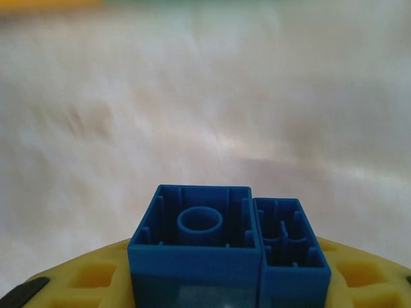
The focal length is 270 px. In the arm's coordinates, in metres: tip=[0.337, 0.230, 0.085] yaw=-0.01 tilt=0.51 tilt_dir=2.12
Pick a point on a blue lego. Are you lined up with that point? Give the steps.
Blue lego: at (196, 249)
Where the gripper would land: (217, 249)
Offset right in the image ≈ 0.005 m (measured parallel to the ground, though from here the point appears left of the landing spot)
Offset up in the image ≈ 0.013 m
Image right, in the arm's axes = (cos(yaw), sin(yaw)) = (cos(-0.01), sin(-0.01)) = (1.000, -0.010)
Image up, in the arm's axes = (-sin(yaw), cos(yaw)) = (0.010, 1.000)
Move = offset right × image right + offset up × image up = 0.005 × (1.000, -0.010) + 0.013 × (0.010, 1.000) = (0.005, 0.013) m
Goal = tip + move = (0.337, 0.230) + (0.005, 0.013) = (0.342, 0.243) m
Distance to move = √(0.005² + 0.013²) = 0.014 m
Lined up (within 0.02 m)? 0.014 < 0.02, so yes
